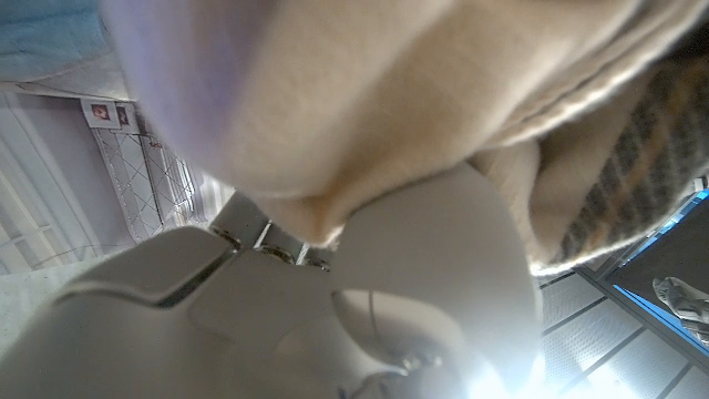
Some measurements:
**Let me know the depth of the spot at pixel x=132, y=111.**
Somewhere near 18in.

**I'm trying to figure out if the spot at pixel x=67, y=251 or the spot at pixel x=603, y=314 is closer to the camera. Which?**
the spot at pixel x=67, y=251

**Which is nearer in depth, the spot at pixel x=79, y=192 or the spot at pixel x=634, y=316?**
The spot at pixel x=79, y=192 is the nearer one.

**Checking: how far is the spot at pixel x=116, y=176 from my camera right now?**
Approximately 20in.

**Looking at this photo, what's the depth of the spot at pixel x=608, y=335?**
That's 56in.

**Now find how far the spot at pixel x=603, y=314 is from the spot at pixel x=132, y=111.**
Roughly 95in in a straight line.

